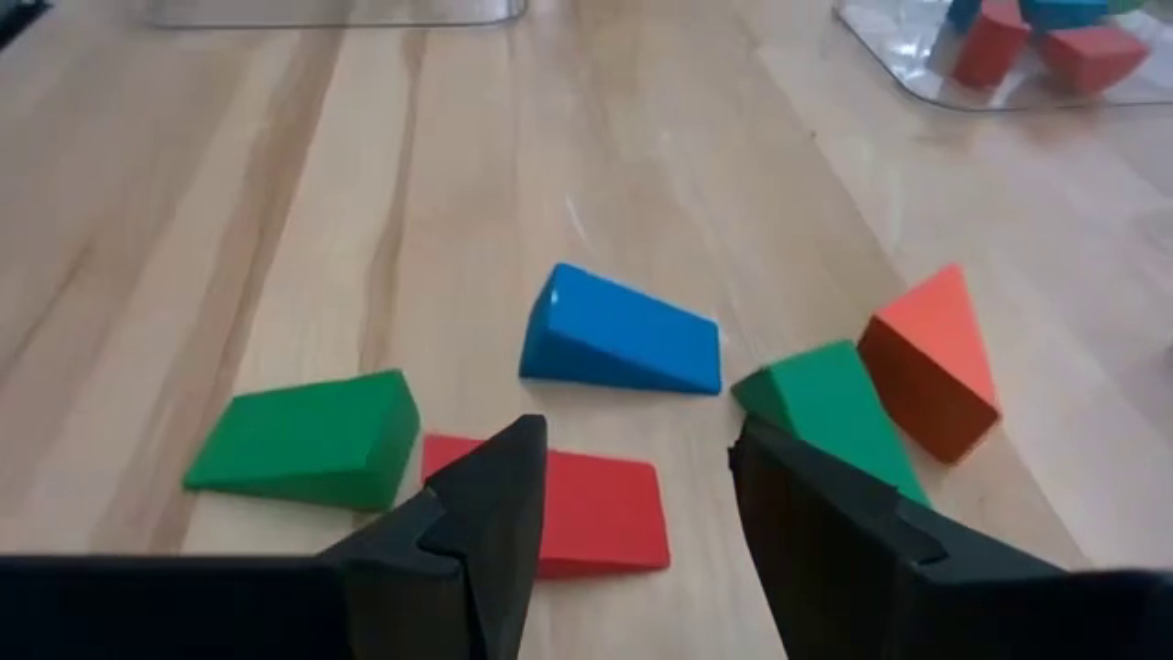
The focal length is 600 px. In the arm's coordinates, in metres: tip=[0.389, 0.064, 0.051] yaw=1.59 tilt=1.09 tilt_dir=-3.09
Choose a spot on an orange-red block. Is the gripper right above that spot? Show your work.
Orange-red block: pixel (935, 358)
Spot straight below the gripper: (642, 544)
Gap right in the image ≈ 0.081 m
Gap up in the image ≈ 0.043 m
Image right, in the arm's axes = (cos(yaw), sin(yaw)) = (cos(1.59), sin(1.59)) = (-0.019, 1.000)
Image up, in the arm's axes = (-sin(yaw), cos(yaw)) = (-1.000, -0.019)
Move = gap right * image right + gap up * image up = 0.081 * (-0.019, 1.000) + 0.043 * (-1.000, -0.019) = (-0.045, 0.080) m
Goal = tip + move = (0.389, 0.064) + (-0.045, 0.080) = (0.344, 0.144) m
Distance to move = sqrt((-0.045)^2 + 0.080^2) = 0.092 m
Lined up (within 0.02 m)? 0.092 >= 0.02, so no
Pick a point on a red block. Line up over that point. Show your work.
Red block: pixel (587, 514)
Spot straight below the gripper: (642, 544)
Gap right in the image ≈ -0.014 m
Gap up in the image ≈ 0.006 m
Image right, in the arm's axes = (cos(yaw), sin(yaw)) = (cos(1.59), sin(1.59)) = (-0.019, 1.000)
Image up, in the arm's axes = (-sin(yaw), cos(yaw)) = (-1.000, -0.019)
Move = gap right * image right + gap up * image up = -0.014 * (-0.019, 1.000) + 0.006 * (-1.000, -0.019) = (-0.006, -0.014) m
Goal = tip + move = (0.389, 0.064) + (-0.006, -0.014) = (0.383, 0.050) m
Distance to move = sqrt((-0.006)^2 + (-0.014)^2) = 0.015 m
Already lined up (within 0.02 m)? 0.015 < 0.02, so yes
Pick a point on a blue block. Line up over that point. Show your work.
Blue block: pixel (614, 340)
Spot straight below the gripper: (642, 544)
Gap right in the image ≈ -0.006 m
Gap up in the image ≈ 0.059 m
Image right, in the arm's axes = (cos(yaw), sin(yaw)) = (cos(1.59), sin(1.59)) = (-0.019, 1.000)
Image up, in the arm's axes = (-sin(yaw), cos(yaw)) = (-1.000, -0.019)
Move = gap right * image right + gap up * image up = -0.006 * (-0.019, 1.000) + 0.059 * (-1.000, -0.019) = (-0.059, -0.007) m
Goal = tip + move = (0.389, 0.064) + (-0.059, -0.007) = (0.330, 0.057) m
Distance to move = sqrt((-0.059)^2 + (-0.007)^2) = 0.059 m
Already lined up (within 0.02 m)? 0.059 >= 0.02, so no
